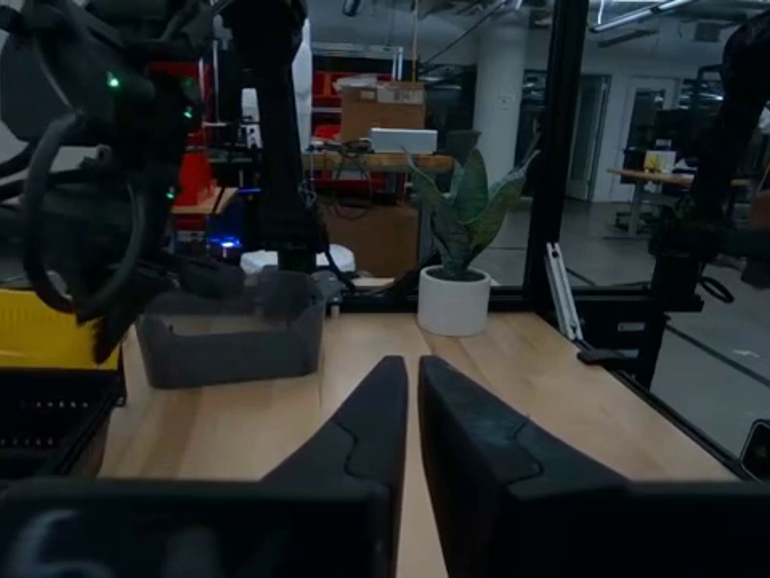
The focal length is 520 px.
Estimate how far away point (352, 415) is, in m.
0.075
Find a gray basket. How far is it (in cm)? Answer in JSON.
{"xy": [247, 337], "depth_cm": 53.2}
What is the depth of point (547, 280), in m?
0.756
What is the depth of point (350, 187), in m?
2.515
